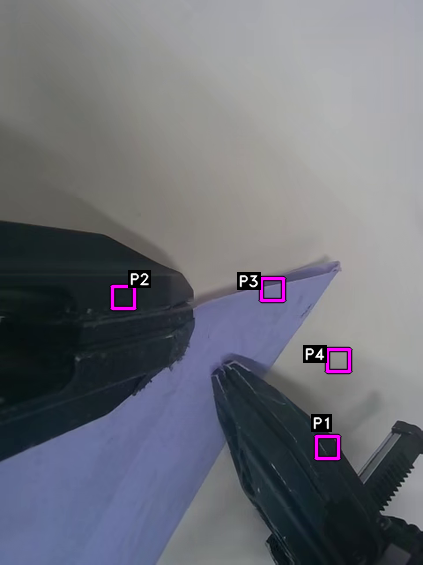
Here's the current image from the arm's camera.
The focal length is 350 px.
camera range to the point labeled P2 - 0.06 metres
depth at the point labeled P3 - 0.12 metres
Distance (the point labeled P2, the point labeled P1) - 0.09 metres
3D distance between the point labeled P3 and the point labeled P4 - 0.06 metres
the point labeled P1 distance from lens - 0.11 metres
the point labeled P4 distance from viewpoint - 0.16 metres
